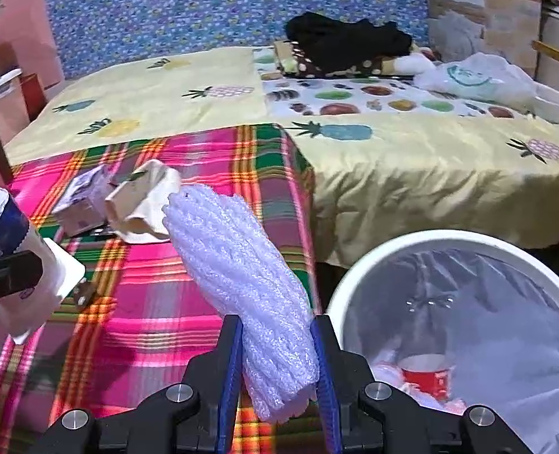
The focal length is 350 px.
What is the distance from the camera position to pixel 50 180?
1.404 ft

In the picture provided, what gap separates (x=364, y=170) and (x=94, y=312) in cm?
46.0

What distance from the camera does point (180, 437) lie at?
0.202 ft

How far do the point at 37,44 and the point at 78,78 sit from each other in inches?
11.71

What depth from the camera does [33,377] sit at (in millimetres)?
198

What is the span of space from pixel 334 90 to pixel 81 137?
26.32 inches

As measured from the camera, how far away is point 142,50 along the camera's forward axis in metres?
1.251

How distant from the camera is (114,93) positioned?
100.4 centimetres

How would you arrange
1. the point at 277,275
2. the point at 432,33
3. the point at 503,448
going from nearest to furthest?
the point at 503,448 < the point at 277,275 < the point at 432,33

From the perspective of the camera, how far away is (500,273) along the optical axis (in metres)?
0.286

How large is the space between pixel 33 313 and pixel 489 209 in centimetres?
68.8

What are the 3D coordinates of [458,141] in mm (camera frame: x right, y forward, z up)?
(370, 634, 180)

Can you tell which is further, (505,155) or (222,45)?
(222,45)

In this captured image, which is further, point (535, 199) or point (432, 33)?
point (432, 33)

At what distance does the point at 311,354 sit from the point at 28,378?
0.237 m

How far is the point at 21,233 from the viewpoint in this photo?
0.452 ft

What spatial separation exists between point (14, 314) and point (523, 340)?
40.5 cm

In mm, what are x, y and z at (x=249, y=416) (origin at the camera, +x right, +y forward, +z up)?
(-18, 186, -114)

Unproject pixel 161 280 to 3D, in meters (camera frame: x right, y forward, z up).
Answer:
(-0.098, 0.275, -0.044)

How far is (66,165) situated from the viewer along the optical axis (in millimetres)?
454

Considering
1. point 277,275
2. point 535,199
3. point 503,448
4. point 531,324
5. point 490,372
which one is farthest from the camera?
point 535,199

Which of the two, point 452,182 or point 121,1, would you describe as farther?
point 121,1

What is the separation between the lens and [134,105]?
879 mm
